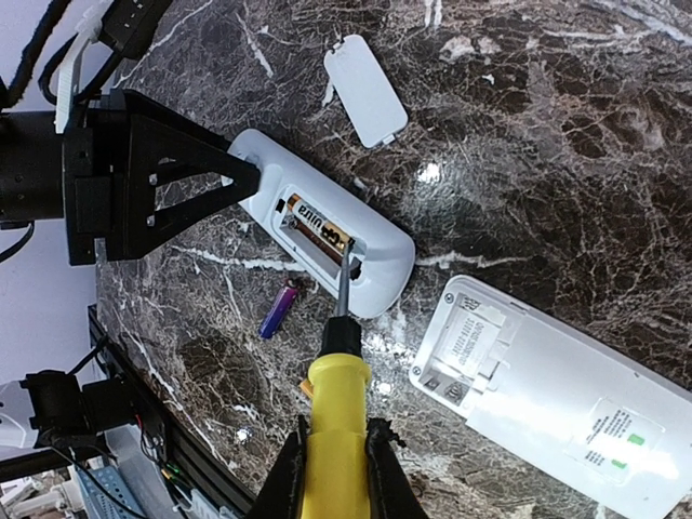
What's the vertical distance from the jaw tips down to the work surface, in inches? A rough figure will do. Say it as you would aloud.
Three inches
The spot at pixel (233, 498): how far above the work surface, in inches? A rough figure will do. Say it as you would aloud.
Zero inches
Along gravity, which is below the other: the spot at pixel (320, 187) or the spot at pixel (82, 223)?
The spot at pixel (320, 187)
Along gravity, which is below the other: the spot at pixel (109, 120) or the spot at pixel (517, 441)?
The spot at pixel (517, 441)
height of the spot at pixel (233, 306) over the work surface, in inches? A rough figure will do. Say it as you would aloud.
Zero inches
